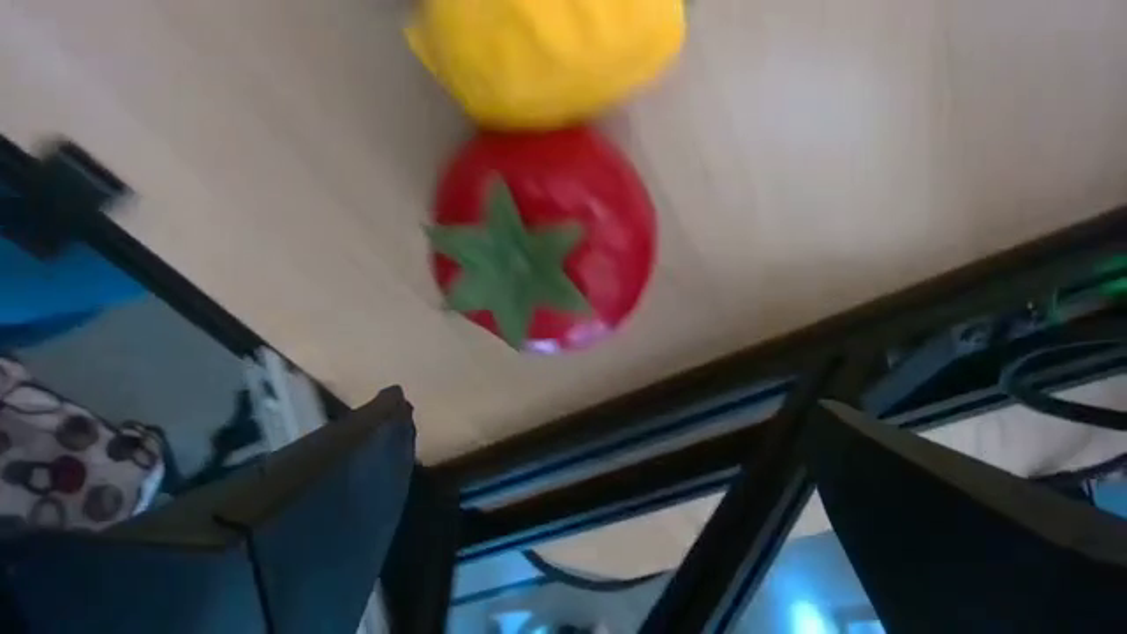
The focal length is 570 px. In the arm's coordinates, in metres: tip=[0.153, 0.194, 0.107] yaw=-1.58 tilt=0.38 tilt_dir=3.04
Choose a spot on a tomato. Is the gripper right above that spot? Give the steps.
Tomato: pixel (541, 231)
Spot straight below the gripper: (615, 245)
Error right in the image ~ -0.019 m
Error up in the image ~ 0.007 m
Image right, in the arm's axes = (cos(yaw), sin(yaw)) = (cos(-1.58), sin(-1.58)) = (-0.009, -1.000)
Image up, in the arm's axes = (-sin(yaw), cos(yaw)) = (1.000, -0.009)
Move = error right * image right + error up * image up = -0.019 * (-0.009, -1.000) + 0.007 * (1.000, -0.009) = (0.007, 0.019) m
New position = tip + move = (0.153, 0.194) + (0.007, 0.019) = (0.160, 0.213) m
Distance to move = sqrt(0.007**2 + 0.019**2) = 0.02025 m
Lined up (within 0.02 m)? 0.02025 >= 0.02, so no
